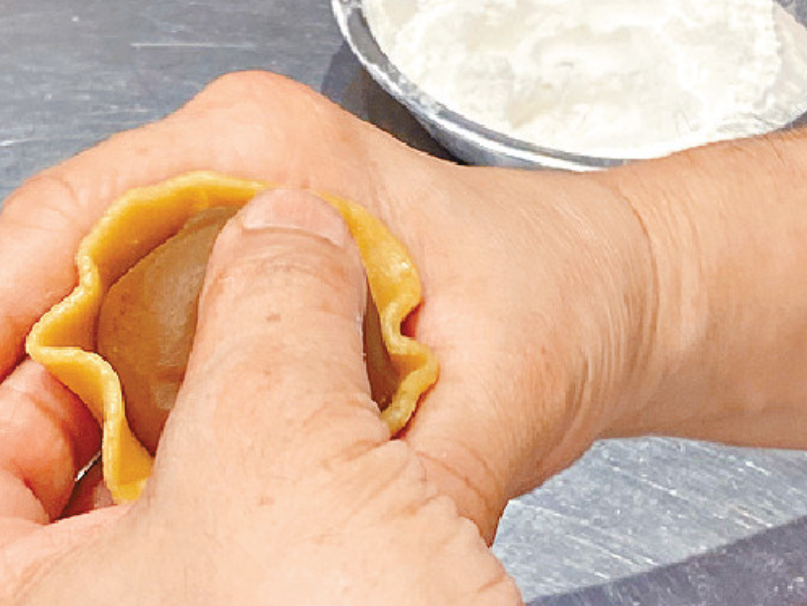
Q1. Does a 7 centimetres opening suffice to grasp the brown filling ball at pixel [170, 324] across its width?
A1. Yep.

Q2. Wider than 3 centimetres? I mean the yellow dough wrapper at pixel [153, 230].
A2. Yep.

Q3. How far from the camera would you say the yellow dough wrapper at pixel [153, 230] is, in cm?
A3. 30.9

Q4. What distance separates the brown filling ball at pixel [170, 324] from the camera, in cm?
A4. 28.3

